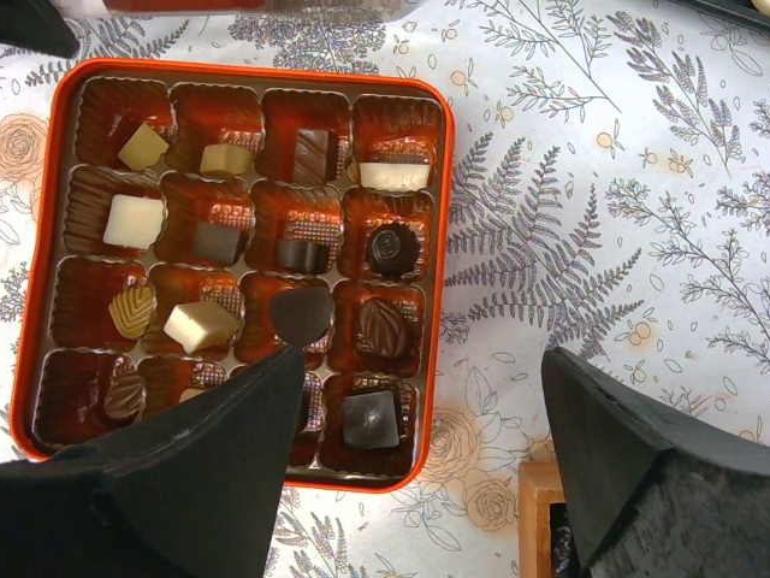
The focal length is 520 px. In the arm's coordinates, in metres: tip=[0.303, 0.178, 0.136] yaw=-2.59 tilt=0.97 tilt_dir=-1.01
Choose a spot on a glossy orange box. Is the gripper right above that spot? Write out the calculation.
Glossy orange box: pixel (205, 105)
Going straight down, the gripper lands at: (427, 354)
Error right in the picture ~ -0.111 m
Error up in the picture ~ 0.123 m
Picture right, in the arm's axes = (cos(yaw), sin(yaw)) = (cos(-2.59), sin(-2.59)) = (-0.852, -0.524)
Picture up, in the arm's axes = (-sin(yaw), cos(yaw)) = (0.524, -0.852)
Move = error right * picture right + error up * picture up = -0.111 * (-0.852, -0.524) + 0.123 * (0.524, -0.852) = (0.159, -0.047) m
Goal = tip + move = (0.303, 0.178) + (0.159, -0.047) = (0.462, 0.131) m
Distance to move = sqrt(0.159**2 + (-0.047)**2) = 0.166 m
Lined up (within 0.02 m)? 0.166 >= 0.02, so no
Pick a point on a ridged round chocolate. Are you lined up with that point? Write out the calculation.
Ridged round chocolate: pixel (392, 246)
Going straight down, the gripper lands at: (427, 354)
Error right in the picture ~ -0.019 m
Error up in the picture ~ 0.054 m
Picture right, in the arm's axes = (cos(yaw), sin(yaw)) = (cos(-2.59), sin(-2.59)) = (-0.852, -0.524)
Picture up, in the arm's axes = (-sin(yaw), cos(yaw)) = (0.524, -0.852)
Move = error right * picture right + error up * picture up = -0.019 * (-0.852, -0.524) + 0.054 * (0.524, -0.852) = (0.044, -0.036) m
Goal = tip + move = (0.303, 0.178) + (0.044, -0.036) = (0.347, 0.142) m
Distance to move = sqrt(0.044**2 + (-0.036)**2) = 0.057 m
Lined up (within 0.02 m)? 0.057 >= 0.02, so no
